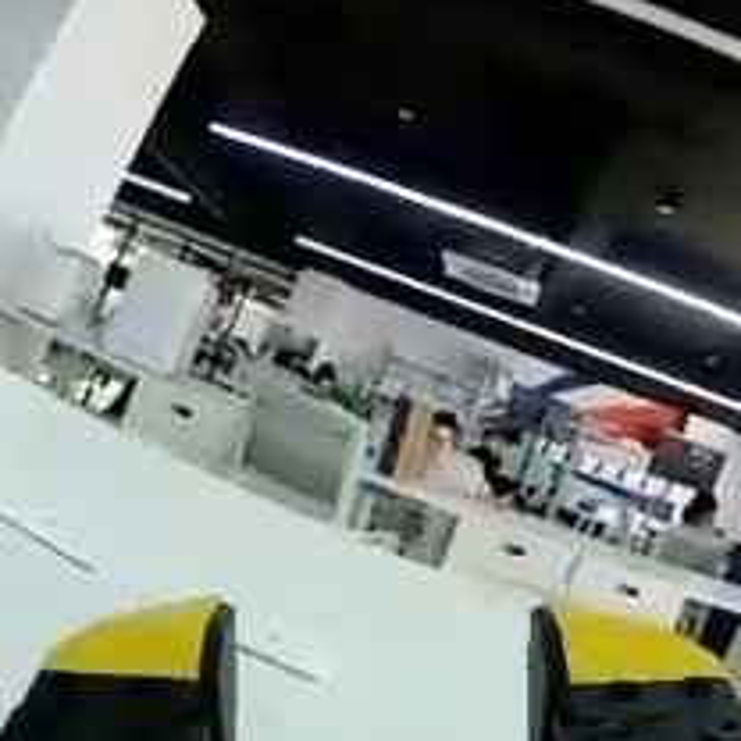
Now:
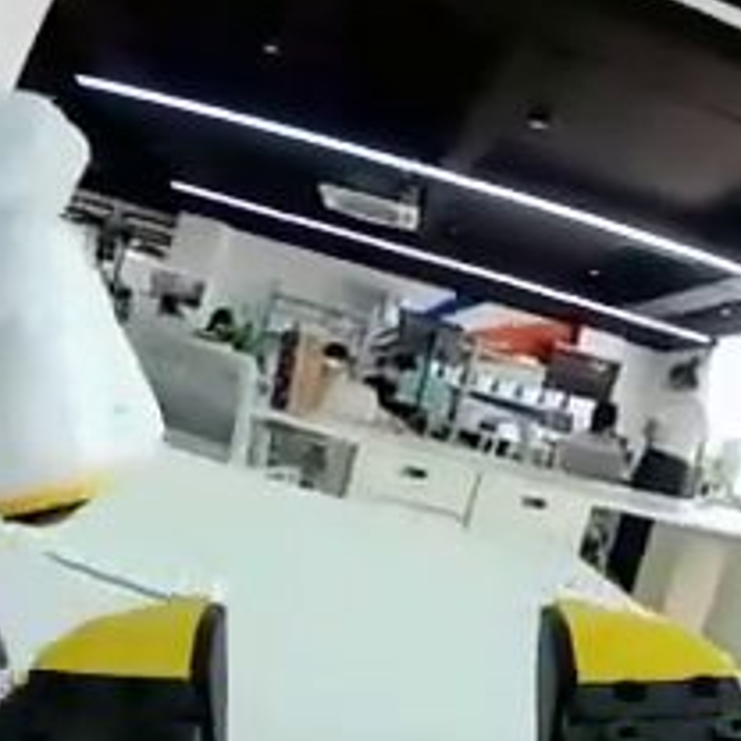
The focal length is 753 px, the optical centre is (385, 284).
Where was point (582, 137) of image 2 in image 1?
[706, 223]
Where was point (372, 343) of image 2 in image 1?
[480, 414]
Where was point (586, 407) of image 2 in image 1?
[686, 496]
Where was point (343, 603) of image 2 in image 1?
[445, 677]
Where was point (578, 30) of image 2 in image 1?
[709, 115]
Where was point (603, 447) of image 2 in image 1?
[701, 538]
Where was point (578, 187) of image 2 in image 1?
[699, 274]
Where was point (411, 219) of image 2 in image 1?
[530, 293]
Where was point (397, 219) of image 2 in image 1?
[516, 292]
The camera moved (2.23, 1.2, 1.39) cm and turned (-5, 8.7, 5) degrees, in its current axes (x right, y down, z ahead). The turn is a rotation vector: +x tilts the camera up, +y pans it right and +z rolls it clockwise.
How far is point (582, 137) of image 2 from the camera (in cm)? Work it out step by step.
Match in image 1: (706, 223)
Lens distortion: too large to triangulate
Depth ~ 435.9 cm
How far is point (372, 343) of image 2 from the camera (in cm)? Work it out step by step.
Match in image 1: (480, 414)
Lens distortion: small
With the camera's turn undone = (480, 414) rotated by (5, -8.7, -5) degrees = (373, 343)
Shift in x = 373 - 372 = 1 px, too small to triangulate
Depth ~ 472.2 cm
